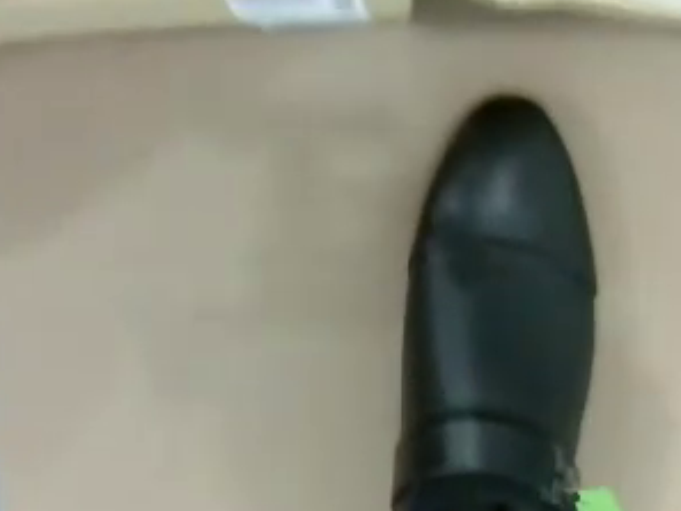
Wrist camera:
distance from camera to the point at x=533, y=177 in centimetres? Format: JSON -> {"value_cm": 35.1}
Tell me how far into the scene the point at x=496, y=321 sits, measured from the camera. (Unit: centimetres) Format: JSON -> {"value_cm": 33.9}
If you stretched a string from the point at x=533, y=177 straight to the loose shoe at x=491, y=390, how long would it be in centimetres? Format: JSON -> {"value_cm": 9.3}
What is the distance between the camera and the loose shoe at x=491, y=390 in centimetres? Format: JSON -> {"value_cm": 32.7}
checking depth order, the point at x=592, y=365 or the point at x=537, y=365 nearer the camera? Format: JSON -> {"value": "point at x=537, y=365"}
